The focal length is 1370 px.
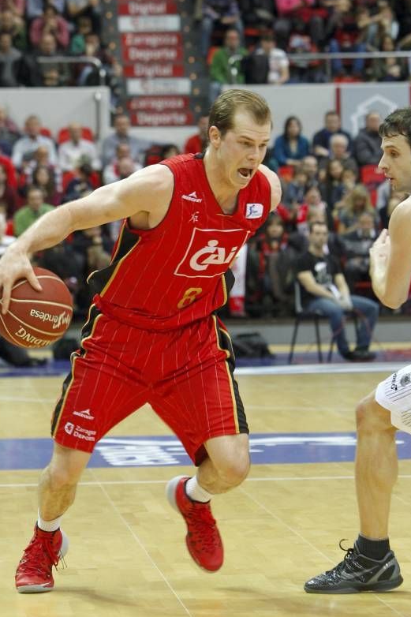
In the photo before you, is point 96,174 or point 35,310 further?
point 96,174

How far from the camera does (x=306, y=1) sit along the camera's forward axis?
63.5 feet

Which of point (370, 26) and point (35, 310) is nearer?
point (35, 310)

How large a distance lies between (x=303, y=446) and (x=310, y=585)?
12.4ft

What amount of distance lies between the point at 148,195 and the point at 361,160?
12.3 metres

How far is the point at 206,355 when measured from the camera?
209 inches

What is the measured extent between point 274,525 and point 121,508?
886 mm

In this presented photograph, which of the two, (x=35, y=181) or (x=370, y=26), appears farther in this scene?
(x=370, y=26)

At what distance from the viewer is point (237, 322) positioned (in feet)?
51.6

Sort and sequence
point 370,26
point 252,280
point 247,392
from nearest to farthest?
point 247,392
point 252,280
point 370,26

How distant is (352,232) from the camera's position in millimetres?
15664

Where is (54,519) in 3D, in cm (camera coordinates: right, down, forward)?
(-58, 81, 531)

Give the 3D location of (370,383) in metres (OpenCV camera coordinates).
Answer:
(1.47, 0.67, 12.27)

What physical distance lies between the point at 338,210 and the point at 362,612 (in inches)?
445

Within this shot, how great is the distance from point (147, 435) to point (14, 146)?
26.1 ft

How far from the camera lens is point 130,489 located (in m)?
7.55

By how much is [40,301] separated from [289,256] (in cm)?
1060

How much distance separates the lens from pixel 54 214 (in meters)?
4.80

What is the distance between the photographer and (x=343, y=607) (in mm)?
5050

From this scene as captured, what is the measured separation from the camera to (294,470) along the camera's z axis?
26.7ft

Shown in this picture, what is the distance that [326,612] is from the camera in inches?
196

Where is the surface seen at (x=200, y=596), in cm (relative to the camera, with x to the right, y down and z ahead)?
(-2, 109, 521)

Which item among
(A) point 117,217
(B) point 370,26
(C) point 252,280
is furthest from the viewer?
(B) point 370,26
